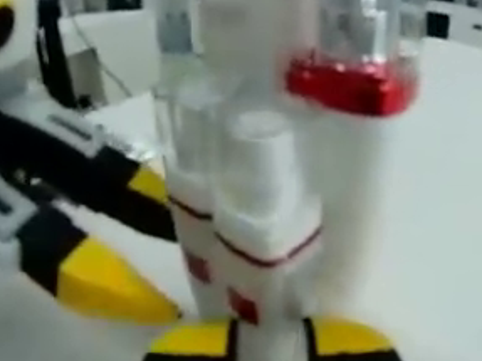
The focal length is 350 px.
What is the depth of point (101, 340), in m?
0.16
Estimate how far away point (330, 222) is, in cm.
11.0
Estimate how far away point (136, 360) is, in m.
0.15
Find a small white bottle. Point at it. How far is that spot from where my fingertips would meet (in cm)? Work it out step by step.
Where the fingertips would meet: pixel (301, 304), depth ≈ 12.8 cm
Small white bottle: pixel (266, 210), depth ≈ 9.3 cm
Forward = object depth - fingertip depth = 9.3 - 12.8 = -3.5 cm
Right of the fingertips ≈ -1.3 cm
Down from the fingertips ≈ -4.2 cm
Total distance = √(forward² + right² + down²) = √((-3.5)² + (-1.3)² + (-4.2)²) = 5.6 cm
